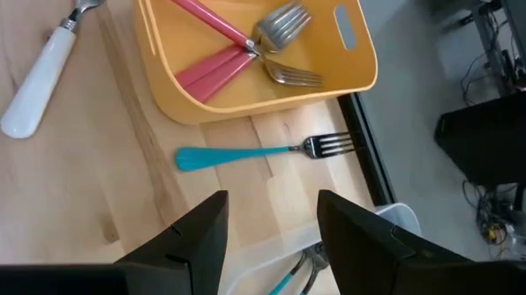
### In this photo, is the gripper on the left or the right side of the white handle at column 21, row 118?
Right.

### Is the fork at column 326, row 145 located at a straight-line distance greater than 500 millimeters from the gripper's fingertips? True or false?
False.

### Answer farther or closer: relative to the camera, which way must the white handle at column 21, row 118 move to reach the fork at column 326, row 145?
Farther.

